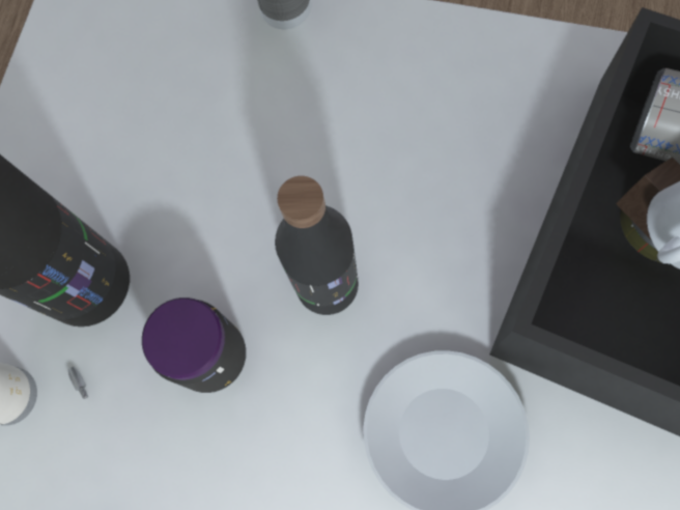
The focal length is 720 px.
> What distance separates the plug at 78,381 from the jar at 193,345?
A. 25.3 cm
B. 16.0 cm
B
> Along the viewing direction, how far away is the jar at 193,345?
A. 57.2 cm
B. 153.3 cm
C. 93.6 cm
A
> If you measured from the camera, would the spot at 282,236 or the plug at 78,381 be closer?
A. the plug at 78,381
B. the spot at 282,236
B
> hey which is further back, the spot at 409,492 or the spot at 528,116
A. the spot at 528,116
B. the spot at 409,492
A
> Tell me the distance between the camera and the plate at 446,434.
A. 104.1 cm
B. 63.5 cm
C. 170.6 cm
B
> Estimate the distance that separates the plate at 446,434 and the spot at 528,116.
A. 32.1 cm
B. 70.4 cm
A
